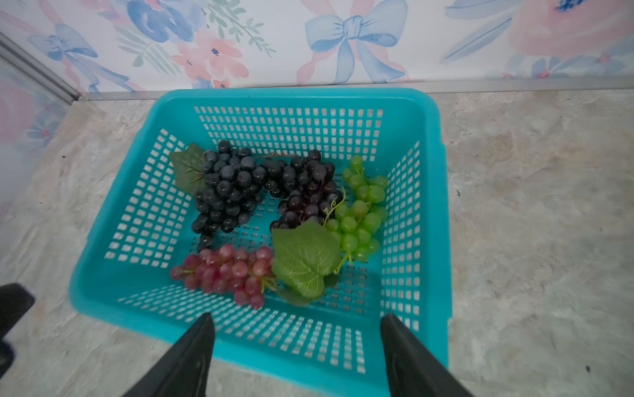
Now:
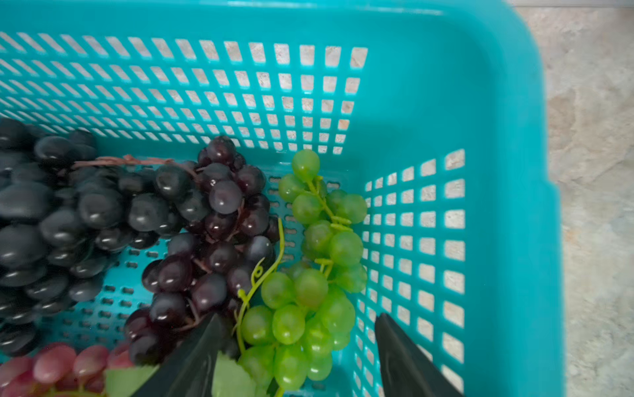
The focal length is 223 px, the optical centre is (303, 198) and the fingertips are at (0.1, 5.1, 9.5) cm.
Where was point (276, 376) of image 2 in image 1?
[343, 244]
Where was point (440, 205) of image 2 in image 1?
[413, 171]
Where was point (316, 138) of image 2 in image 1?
[361, 150]
